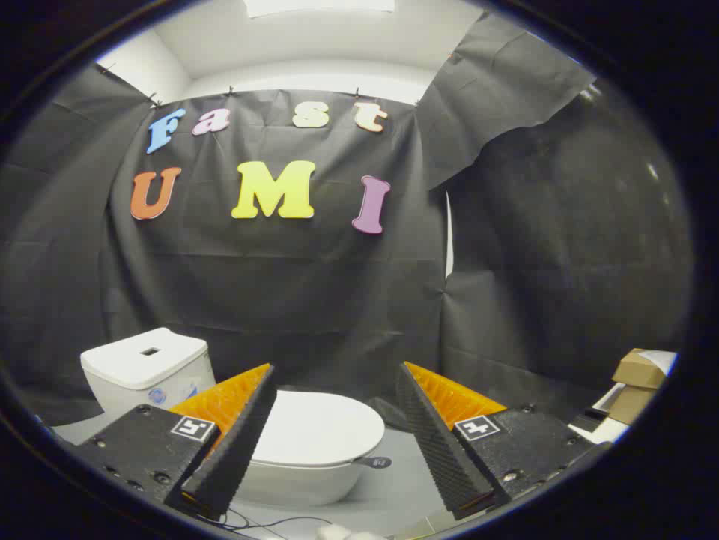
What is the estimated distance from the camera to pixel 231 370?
3.437ft

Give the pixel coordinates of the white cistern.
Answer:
[147, 368]

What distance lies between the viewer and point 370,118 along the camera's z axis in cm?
106.6

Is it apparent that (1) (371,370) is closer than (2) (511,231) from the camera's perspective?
No

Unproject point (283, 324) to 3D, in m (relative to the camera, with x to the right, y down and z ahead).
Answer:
(-0.361, 0.299, 1.089)

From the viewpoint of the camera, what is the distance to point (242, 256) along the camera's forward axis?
1.033 meters

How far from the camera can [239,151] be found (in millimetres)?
986

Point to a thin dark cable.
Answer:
[273, 521]

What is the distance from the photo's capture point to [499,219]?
72.0 centimetres

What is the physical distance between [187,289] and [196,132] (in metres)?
1.051

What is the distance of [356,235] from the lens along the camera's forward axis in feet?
3.671

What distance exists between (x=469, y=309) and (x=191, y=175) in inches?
61.03

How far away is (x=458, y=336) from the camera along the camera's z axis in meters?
0.986

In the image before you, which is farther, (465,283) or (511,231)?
(465,283)

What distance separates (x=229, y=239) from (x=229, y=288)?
0.880ft

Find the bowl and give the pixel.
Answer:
(296,480)

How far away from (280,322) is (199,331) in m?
0.462

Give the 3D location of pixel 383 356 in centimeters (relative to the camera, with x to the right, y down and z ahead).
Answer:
(13.1, 50.5, 115.9)

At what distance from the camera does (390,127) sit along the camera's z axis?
110.5 cm
